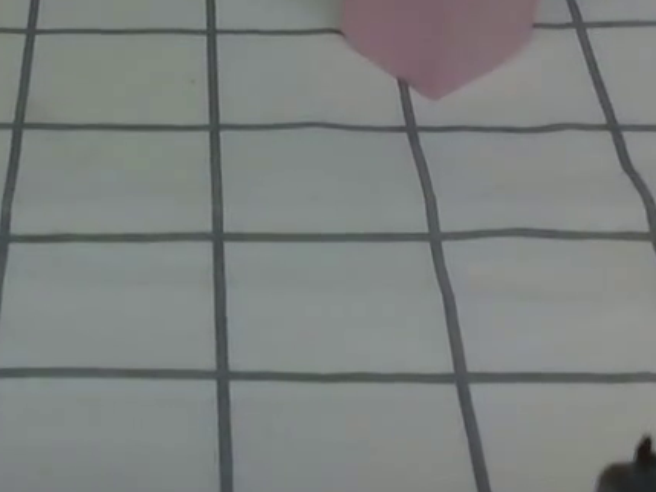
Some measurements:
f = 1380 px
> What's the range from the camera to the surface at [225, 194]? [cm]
32.6
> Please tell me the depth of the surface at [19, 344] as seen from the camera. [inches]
11.4
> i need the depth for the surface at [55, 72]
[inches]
13.9
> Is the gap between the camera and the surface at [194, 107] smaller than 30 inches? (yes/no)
Yes.
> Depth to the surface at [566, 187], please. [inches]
13.2
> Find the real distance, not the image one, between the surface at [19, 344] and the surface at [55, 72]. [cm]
9.2
